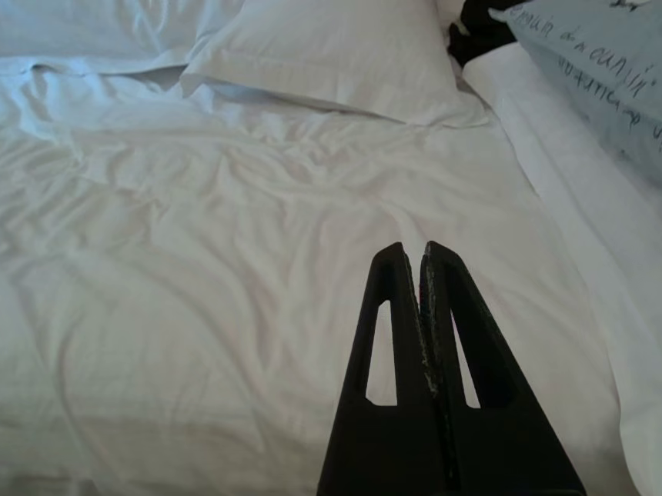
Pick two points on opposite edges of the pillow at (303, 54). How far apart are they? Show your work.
True span ≈ 40.1 cm
Opposite edges: (200, 48), (450, 63)
Apparent span = √((450 − 200)² + (63 − 48)²) = 250 px
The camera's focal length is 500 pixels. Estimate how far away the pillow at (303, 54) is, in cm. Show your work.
Distance from the camera = focal length × true span / apparent span = 500 × 40.1 / 250 = 80.2 cm
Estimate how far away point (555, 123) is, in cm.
65.2
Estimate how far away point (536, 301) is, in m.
0.471
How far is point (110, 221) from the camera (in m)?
0.527
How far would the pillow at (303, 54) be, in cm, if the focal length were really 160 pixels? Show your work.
Distance from the camera = focal length × true span / apparent span = 160 × 40.1 / 250 = 25.7 cm
